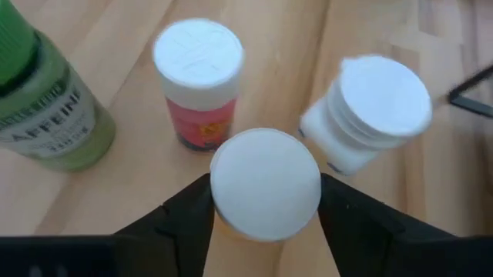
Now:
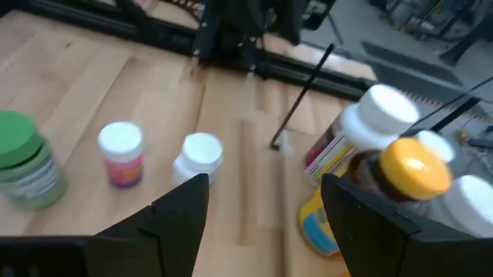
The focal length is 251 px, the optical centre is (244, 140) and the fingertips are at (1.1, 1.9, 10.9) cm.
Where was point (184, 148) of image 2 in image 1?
[336, 90]
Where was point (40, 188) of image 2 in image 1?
[58, 145]
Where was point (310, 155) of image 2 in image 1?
out of view
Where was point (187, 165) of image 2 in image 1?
[335, 127]
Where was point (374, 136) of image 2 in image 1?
out of view
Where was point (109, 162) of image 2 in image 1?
[177, 108]
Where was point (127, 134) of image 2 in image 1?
[216, 47]
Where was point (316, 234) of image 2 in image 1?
out of view
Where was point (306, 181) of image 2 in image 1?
out of view
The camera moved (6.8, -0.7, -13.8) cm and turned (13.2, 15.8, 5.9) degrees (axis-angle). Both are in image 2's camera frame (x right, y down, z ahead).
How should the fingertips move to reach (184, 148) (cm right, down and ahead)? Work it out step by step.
Same point in image 1: (336, 90)
Lens distortion: small
With the camera's turn undone = (336, 90) rotated by (-13.2, -15.8, -5.9) degrees = (260, 145)
Shift in x = 260 - 184 = 76 px
Pixels from centre = 260 - 244 = 16 px
Depth = (focal length * move right - pixels from centre * move ahead) / shift = (251 * 6.8 - 16 * (-13.8)) / 76 = (1706.8 - (-220.8)) / 76 = 1927.6 / 76 = 25.4 cm
Right of the camera = (x - centre x) * depth / focal length = (184 - 244) * 25.4 / 251 = -6.1 cm
Down from the camera = (y - centre y) * depth / focal length = (148 - 140) * 25.4 / 251 = 0.8 cm
Offset = (right, down, depth) - fingertips = (-6.1, 0.8, 25.4) - (1.1, 1.9, 10.9) = (-7.2, -1.1, 14.5) cm
Would closing now pinch that exact spot? no
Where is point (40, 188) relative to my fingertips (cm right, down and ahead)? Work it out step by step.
Same point in image 1: (58, 145)
Lens distortion: small
With the camera's turn undone = (58, 145) rotated by (-13.2, -15.8, -5.9) degrees = (-90, 247)
Shift in x = -90 - 40 = -130 px
Pixels from centre = -90 - 244 = -334 px
Depth = (focal length * move right - pixels from centre * move ahead) / shift = (251 * 6.8 - (-334) * (-13.8)) / (-130) = (1706.8 - 4609.2) / (-130) = -2902.4 / (-130) = 22.3 cm
Right of the camera: about -18.4 cm
Down from the camera: about 4.4 cm
Offset = (right, down, depth) - fingertips = (-18.4, 4.4, 22.3) - (1.1, 1.9, 10.9) = (-19.5, 2.5, 11.4) cm
Would closing now pinch that exact spot? no
